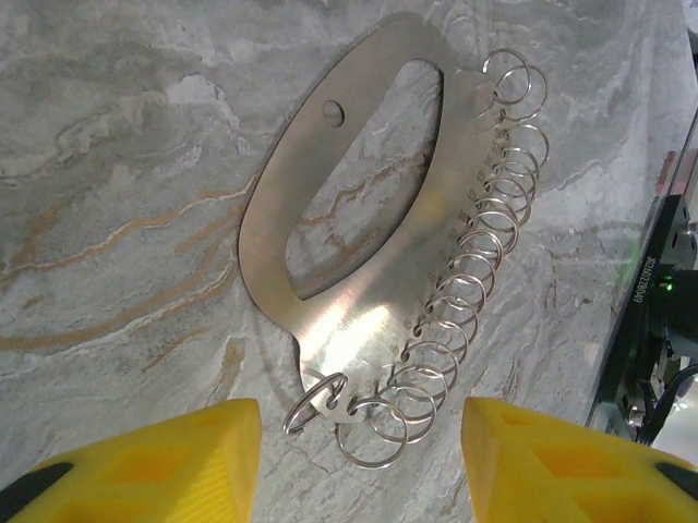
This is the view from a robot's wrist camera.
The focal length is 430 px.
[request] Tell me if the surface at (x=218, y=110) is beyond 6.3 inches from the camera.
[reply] nope
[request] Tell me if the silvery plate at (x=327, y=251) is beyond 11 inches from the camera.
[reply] nope
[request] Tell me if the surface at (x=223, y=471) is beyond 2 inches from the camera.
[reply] yep
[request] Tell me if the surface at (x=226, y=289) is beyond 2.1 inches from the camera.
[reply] yep
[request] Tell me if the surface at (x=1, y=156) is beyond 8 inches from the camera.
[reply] nope
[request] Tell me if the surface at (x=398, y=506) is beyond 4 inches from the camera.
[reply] yep
